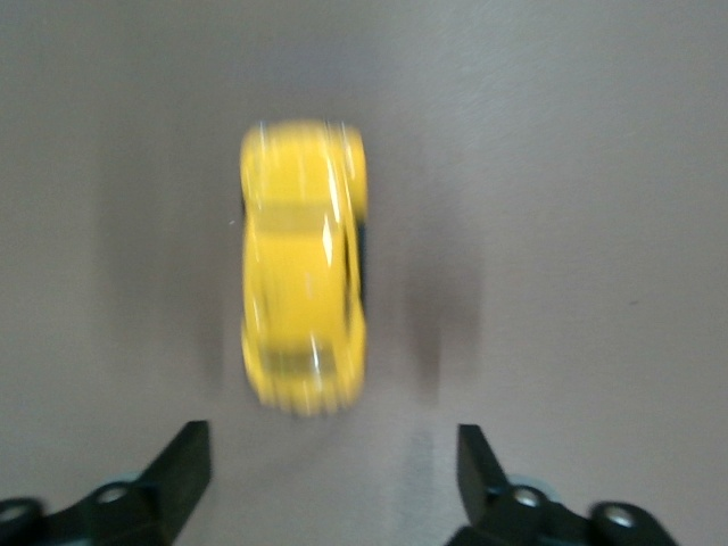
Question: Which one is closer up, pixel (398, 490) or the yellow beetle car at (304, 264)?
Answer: The yellow beetle car at (304, 264)

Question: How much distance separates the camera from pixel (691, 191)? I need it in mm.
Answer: 179 millimeters

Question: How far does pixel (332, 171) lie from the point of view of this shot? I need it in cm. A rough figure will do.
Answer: 14 centimeters

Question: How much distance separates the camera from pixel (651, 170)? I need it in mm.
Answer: 179 millimeters

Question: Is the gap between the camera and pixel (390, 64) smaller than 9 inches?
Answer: Yes

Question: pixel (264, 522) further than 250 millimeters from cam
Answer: No

